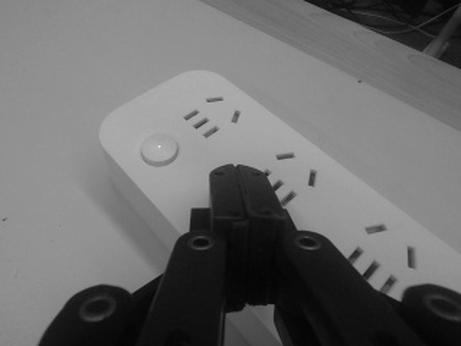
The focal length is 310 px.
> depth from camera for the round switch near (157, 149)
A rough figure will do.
5 inches
